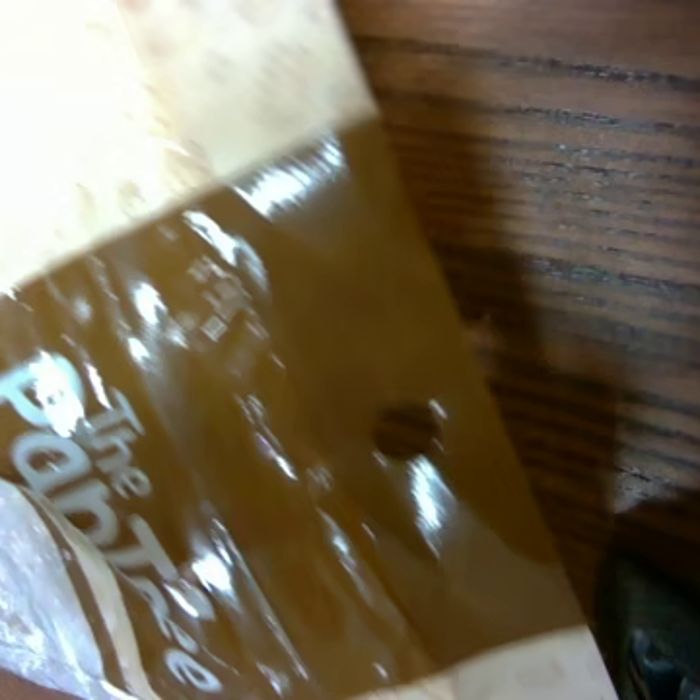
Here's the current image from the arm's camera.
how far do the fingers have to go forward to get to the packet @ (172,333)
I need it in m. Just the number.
0.025
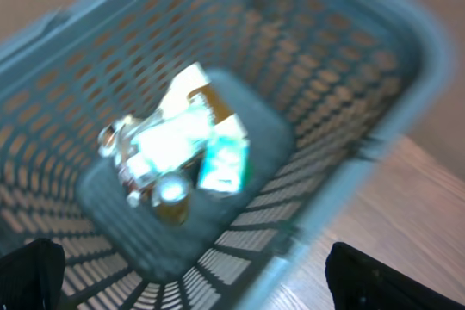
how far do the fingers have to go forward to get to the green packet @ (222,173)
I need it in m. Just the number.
0.241
